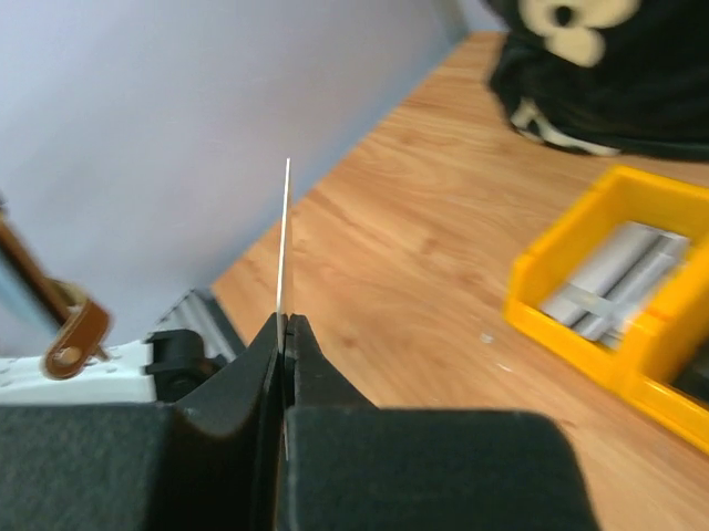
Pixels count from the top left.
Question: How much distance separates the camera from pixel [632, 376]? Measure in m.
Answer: About 0.39 metres.

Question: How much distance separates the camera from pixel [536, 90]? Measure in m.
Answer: About 0.59 metres.

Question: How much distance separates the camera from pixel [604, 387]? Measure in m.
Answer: About 0.44 metres.

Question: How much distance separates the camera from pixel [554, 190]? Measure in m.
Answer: About 0.60 metres.

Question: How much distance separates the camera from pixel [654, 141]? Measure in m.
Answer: About 0.54 metres.

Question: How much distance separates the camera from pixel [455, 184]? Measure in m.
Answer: About 0.69 metres.

